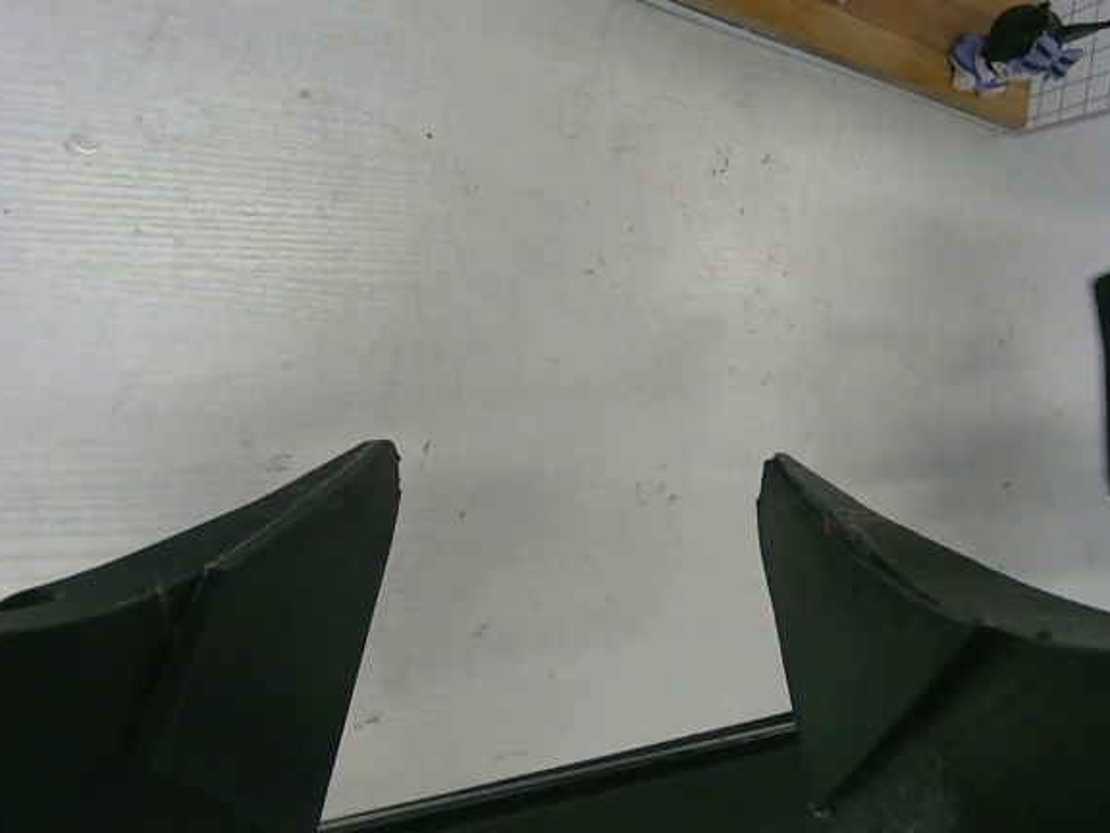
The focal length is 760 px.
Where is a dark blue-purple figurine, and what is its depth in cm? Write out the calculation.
Pixel: (1026, 41)
Endpoints: (1021, 6), (1037, 78)
Size in the image = √((1037 - 1021)² + (78 - 6)²) = 74 px
Physical size ≈ 3.3 cm
Distance = focal length × physical size / size in the image = 760 × 3.3 / 74 = 33.9 cm
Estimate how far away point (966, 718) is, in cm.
6.4
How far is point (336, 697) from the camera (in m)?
0.118
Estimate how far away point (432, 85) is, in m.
0.282
